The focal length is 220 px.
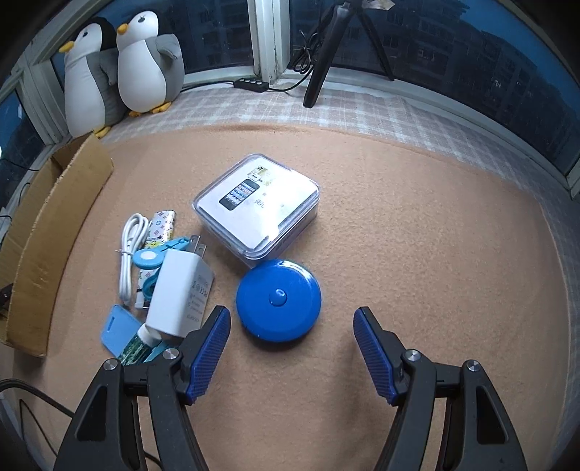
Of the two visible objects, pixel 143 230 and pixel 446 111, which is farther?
pixel 446 111

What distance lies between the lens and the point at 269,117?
23.8cm

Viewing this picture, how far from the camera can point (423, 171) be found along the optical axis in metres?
0.191

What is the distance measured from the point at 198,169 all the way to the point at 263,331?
0.165 m

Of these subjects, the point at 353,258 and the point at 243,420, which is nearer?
the point at 243,420

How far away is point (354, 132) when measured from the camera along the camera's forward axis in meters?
0.216

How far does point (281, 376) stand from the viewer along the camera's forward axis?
11.6 centimetres

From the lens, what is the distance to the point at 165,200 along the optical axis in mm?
179

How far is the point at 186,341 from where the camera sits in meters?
0.082

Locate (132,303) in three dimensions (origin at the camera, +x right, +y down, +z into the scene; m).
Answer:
(-0.121, 0.039, 0.135)

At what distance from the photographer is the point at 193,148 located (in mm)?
212

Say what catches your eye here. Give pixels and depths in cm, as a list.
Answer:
- blue tape measure (279, 300): 12.4 cm
- tabletop (417, 236): 15.6 cm

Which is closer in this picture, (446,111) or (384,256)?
(384,256)

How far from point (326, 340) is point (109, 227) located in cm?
22.1

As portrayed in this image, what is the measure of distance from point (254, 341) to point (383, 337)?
0.076 metres

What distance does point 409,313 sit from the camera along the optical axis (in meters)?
0.130

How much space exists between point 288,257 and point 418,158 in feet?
0.601

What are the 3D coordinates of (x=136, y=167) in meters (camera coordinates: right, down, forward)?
(-0.184, -0.100, 0.207)
